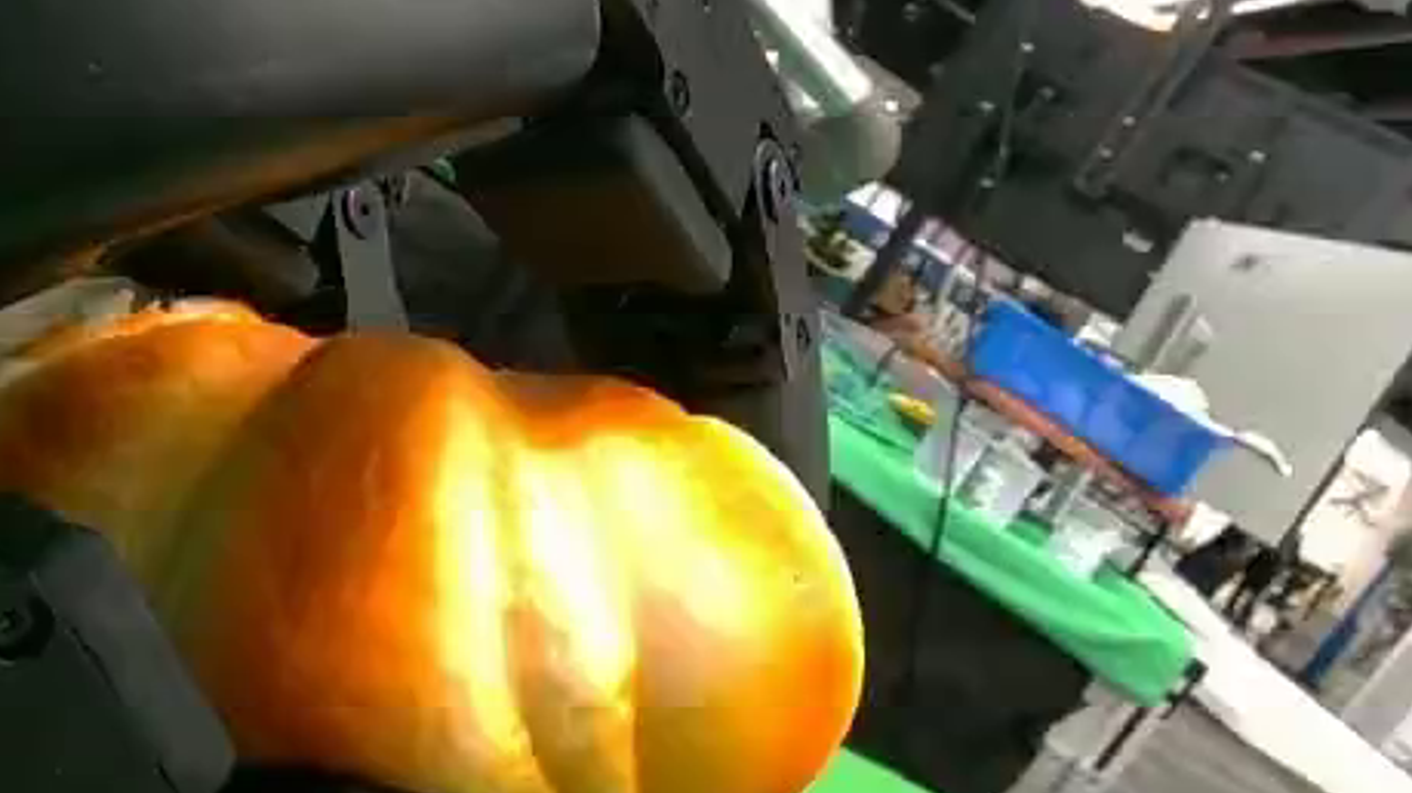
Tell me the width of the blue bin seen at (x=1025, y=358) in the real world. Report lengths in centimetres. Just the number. 7.1
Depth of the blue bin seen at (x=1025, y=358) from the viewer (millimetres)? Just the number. 1094
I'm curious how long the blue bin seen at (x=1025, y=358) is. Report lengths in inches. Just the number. 9.1
